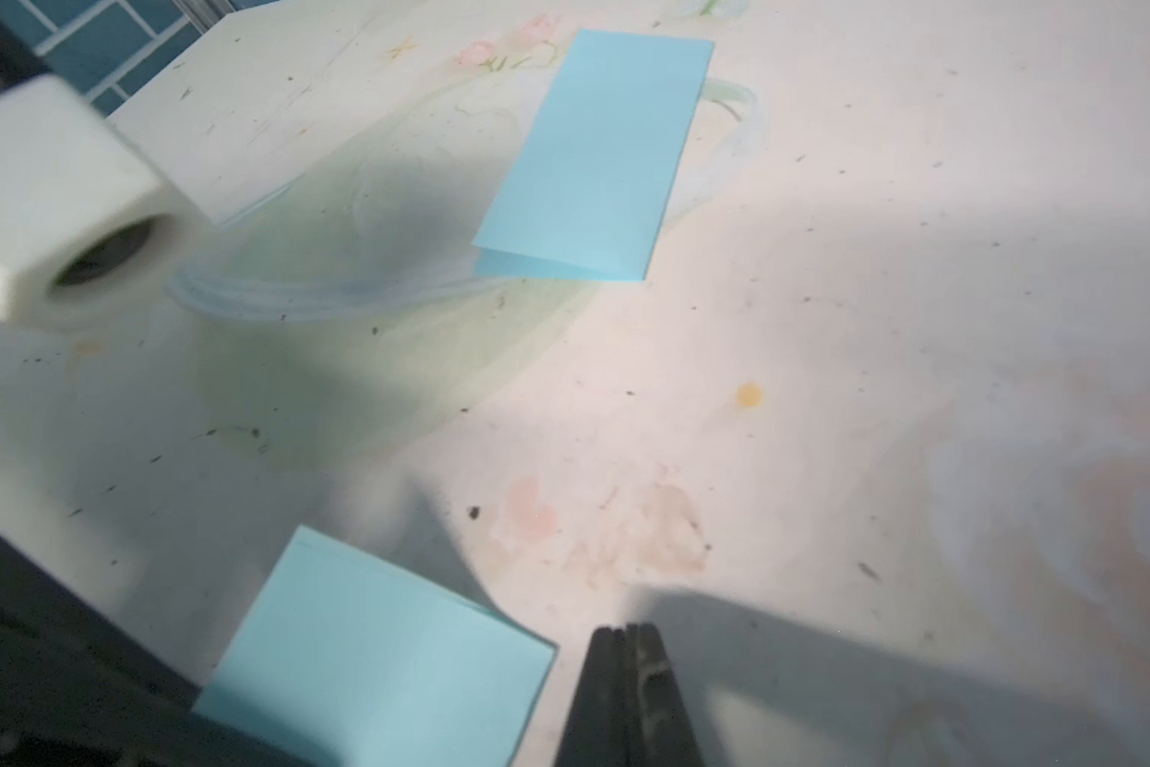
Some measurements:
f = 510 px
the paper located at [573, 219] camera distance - 16 centimeters
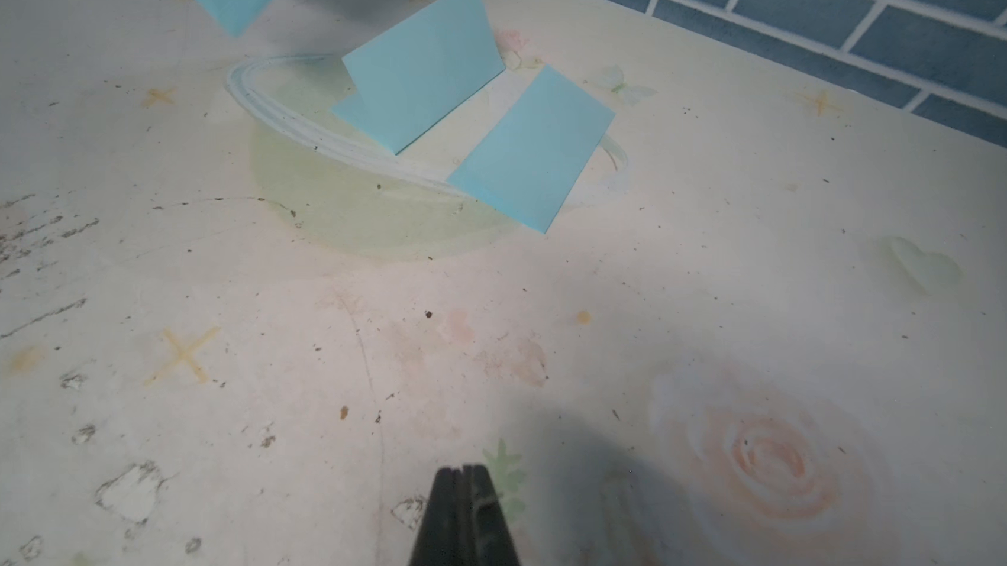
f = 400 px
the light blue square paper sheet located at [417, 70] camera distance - 26 centimeters
